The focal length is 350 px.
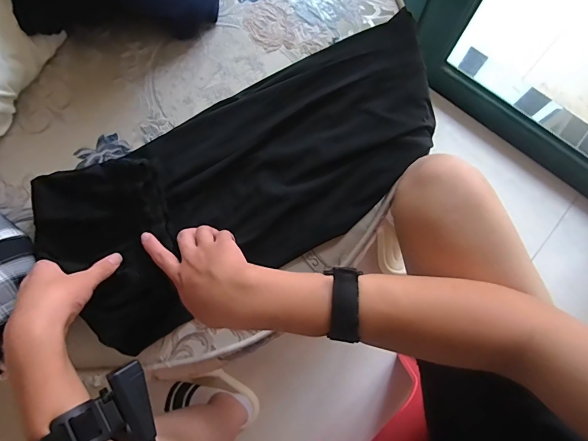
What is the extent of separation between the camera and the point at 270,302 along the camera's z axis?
0.297m

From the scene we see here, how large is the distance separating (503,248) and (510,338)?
9.5 centimetres

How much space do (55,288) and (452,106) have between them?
0.962m

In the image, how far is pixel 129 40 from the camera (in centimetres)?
52.1

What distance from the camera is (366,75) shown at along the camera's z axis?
501 mm

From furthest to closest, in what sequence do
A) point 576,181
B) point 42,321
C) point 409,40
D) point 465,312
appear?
point 576,181 > point 409,40 > point 42,321 > point 465,312

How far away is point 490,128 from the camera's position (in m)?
0.929

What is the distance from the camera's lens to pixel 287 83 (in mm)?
485

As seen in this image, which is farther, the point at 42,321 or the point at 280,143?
the point at 280,143

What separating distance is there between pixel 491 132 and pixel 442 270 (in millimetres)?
761

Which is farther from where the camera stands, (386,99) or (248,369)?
(248,369)

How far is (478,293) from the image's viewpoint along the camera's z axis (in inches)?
11.11

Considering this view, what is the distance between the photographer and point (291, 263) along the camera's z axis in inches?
18.39

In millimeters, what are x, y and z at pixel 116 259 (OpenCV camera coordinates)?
(-204, 45, 416)

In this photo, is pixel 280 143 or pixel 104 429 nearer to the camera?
pixel 104 429

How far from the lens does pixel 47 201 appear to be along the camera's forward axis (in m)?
0.418

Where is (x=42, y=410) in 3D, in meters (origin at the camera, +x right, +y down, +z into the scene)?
(-0.192, 0.145, 0.279)

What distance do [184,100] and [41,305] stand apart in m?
0.313

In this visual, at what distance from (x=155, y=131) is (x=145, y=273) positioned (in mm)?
205

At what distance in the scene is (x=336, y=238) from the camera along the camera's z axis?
1.565 ft

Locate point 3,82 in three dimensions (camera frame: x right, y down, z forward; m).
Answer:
(-0.385, -0.184, 0.479)

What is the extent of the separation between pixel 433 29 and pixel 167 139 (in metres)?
0.690

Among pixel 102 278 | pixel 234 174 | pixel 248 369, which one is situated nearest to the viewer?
pixel 102 278
